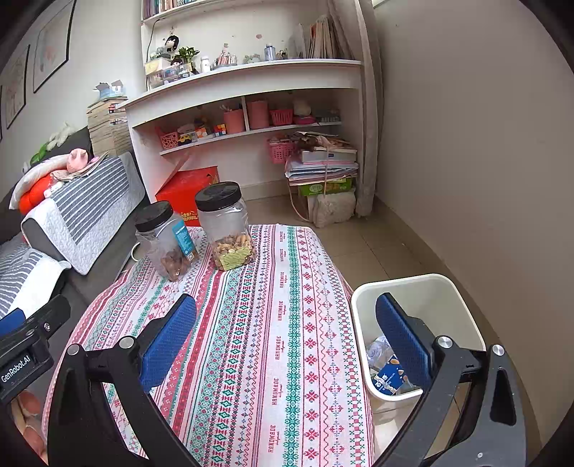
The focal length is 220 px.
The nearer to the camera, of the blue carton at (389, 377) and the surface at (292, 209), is the blue carton at (389, 377).
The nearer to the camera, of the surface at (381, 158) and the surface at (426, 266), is the surface at (426, 266).
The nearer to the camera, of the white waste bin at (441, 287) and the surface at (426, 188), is the white waste bin at (441, 287).
